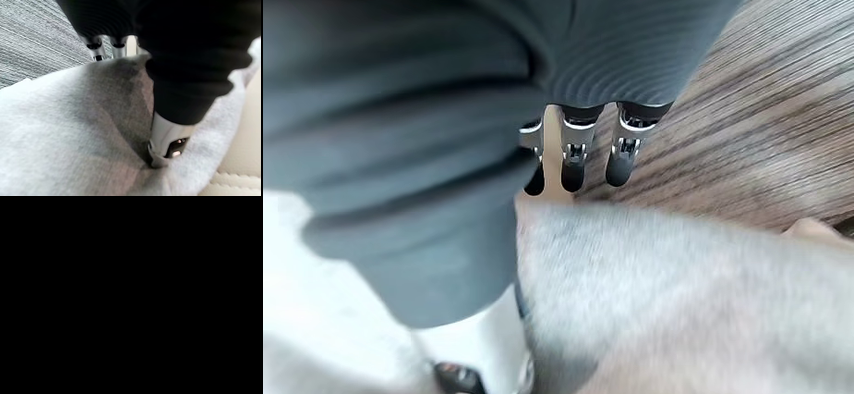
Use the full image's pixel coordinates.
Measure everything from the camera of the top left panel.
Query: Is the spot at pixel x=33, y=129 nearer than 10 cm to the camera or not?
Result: yes
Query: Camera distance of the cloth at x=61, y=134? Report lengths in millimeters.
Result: Depth: 76 mm.
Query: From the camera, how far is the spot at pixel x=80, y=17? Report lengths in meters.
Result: The camera is 0.072 m from the spot at pixel x=80, y=17.
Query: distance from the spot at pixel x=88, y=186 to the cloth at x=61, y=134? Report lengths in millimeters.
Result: They're about 34 mm apart.
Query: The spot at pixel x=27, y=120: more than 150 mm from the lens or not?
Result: no
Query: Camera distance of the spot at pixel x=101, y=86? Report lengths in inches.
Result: 3.6 in or so.
